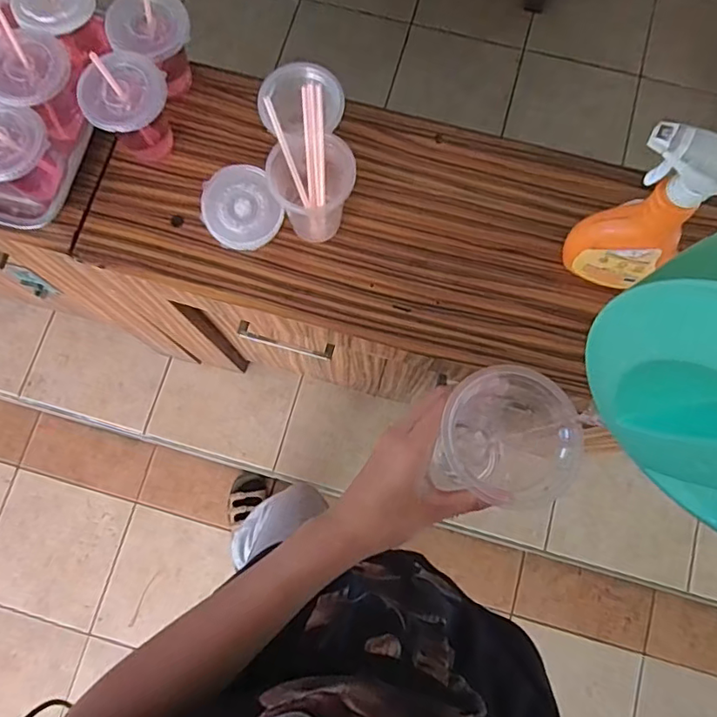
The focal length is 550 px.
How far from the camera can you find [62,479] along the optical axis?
123.8 cm

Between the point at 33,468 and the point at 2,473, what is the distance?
6.4cm

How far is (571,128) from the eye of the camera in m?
1.362

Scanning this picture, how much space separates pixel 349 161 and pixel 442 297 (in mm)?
194

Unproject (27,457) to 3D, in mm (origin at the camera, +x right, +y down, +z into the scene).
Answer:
(-769, 229, 1254)

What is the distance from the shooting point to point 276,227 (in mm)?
657

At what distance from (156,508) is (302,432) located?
15.20 inches

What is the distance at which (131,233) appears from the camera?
661mm

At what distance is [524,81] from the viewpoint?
1363 millimetres

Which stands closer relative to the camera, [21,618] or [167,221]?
[167,221]

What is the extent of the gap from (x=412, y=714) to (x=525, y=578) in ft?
3.372

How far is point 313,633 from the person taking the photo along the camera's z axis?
0.398 metres

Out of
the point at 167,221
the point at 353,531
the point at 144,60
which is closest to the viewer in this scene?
the point at 353,531

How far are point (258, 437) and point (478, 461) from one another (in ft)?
2.678

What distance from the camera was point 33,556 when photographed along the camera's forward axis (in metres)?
1.193

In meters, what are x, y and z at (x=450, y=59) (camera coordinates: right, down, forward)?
(0.228, -0.743, 1.388)

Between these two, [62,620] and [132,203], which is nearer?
[132,203]

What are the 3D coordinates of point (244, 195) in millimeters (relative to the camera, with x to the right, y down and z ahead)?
(-135, -192, 647)

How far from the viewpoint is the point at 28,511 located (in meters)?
1.217

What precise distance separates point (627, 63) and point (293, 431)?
1192 mm

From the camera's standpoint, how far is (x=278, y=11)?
54.76 inches

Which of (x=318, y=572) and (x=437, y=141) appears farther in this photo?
(x=437, y=141)

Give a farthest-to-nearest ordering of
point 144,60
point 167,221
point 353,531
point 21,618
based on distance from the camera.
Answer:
1. point 21,618
2. point 167,221
3. point 144,60
4. point 353,531
